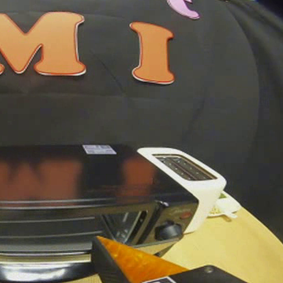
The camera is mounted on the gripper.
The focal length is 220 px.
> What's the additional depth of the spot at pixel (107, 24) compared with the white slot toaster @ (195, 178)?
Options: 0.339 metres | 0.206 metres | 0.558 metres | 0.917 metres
0.206 metres
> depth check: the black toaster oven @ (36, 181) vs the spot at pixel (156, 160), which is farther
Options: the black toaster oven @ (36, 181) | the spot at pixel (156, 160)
the spot at pixel (156, 160)
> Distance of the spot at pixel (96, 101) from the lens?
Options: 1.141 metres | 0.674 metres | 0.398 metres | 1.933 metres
0.674 metres
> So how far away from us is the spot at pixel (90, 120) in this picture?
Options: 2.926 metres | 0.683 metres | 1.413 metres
0.683 metres
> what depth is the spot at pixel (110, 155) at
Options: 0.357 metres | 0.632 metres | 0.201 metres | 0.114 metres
0.357 metres
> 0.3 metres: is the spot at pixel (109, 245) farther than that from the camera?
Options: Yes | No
No
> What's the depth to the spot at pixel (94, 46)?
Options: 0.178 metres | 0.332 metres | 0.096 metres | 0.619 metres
0.619 metres
